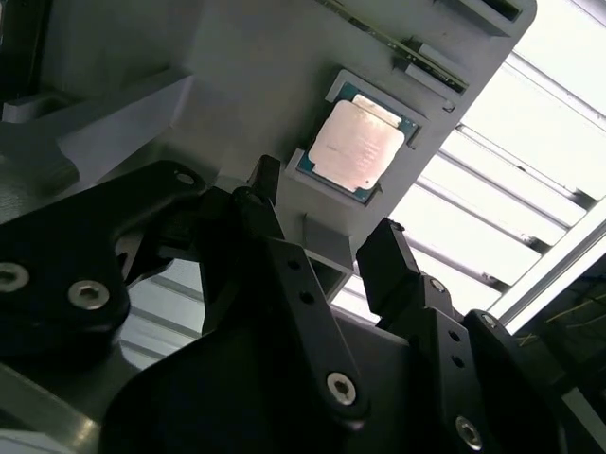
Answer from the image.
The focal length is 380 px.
the point at x=375, y=284 depth from viewpoint - 5.4 inches
depth to the point at x=558, y=267 - 10.5 inches
viewer distance to the point at x=249, y=161 - 8.9 inches
depth reading for the point at x=491, y=348 - 3.9 inches
farther target (the point at x=592, y=166, the point at x=420, y=322) - The point at x=592, y=166
lens-to-point at x=322, y=179 distance - 8.6 inches
